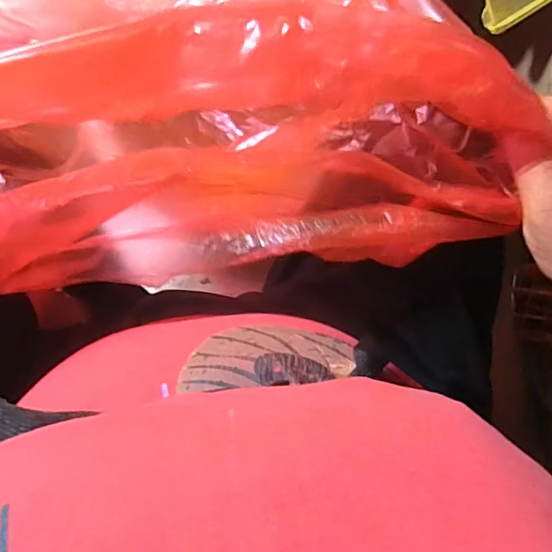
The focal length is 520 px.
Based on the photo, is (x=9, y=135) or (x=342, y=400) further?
(x=9, y=135)

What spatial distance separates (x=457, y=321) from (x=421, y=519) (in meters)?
0.239

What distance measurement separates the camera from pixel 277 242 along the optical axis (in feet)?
0.995

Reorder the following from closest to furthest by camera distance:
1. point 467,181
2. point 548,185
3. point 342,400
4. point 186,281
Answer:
point 342,400
point 548,185
point 467,181
point 186,281

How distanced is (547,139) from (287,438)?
0.745 feet

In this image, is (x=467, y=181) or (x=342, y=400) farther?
(x=467, y=181)

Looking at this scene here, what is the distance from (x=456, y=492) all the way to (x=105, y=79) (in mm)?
237

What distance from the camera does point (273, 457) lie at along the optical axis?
0.589ft

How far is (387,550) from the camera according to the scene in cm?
15.6

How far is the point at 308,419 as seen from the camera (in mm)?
199

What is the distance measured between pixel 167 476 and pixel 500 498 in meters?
0.114

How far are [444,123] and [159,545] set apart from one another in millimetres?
282

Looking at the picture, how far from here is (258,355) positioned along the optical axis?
277 mm

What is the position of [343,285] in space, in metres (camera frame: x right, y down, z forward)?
(0.051, 0.007, 0.394)

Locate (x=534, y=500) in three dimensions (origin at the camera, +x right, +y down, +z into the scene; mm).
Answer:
(92, 80, 186)

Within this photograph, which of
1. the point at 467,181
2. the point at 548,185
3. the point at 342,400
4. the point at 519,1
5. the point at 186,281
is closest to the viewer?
the point at 342,400

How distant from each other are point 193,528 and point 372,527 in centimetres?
5.5

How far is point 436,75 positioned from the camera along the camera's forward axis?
252mm

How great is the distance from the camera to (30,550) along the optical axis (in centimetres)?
15.6

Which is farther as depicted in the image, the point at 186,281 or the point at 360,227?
the point at 186,281

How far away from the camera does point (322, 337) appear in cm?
31.6

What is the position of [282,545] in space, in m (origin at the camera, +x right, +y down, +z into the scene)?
(0.002, 0.080, 0.155)

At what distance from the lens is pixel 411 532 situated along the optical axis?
0.161m
